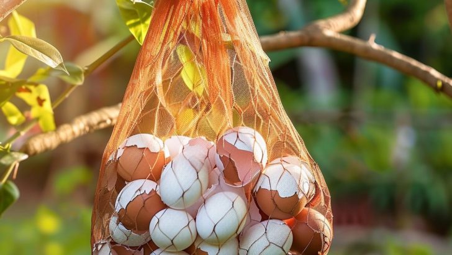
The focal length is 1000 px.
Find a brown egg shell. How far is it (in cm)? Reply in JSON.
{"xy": [279, 204], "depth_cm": 84.7}
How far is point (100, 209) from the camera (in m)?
0.904
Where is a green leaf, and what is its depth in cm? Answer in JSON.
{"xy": [68, 78], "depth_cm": 99.5}
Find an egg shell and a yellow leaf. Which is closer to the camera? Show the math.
Egg shell: at (241, 155), depth ≈ 84.4 cm
Yellow leaf: at (192, 70), depth ≈ 95.3 cm
Compare the depths: 84.4 < 95.3
Answer: egg shell
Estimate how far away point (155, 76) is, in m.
0.909
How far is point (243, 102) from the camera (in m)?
0.933
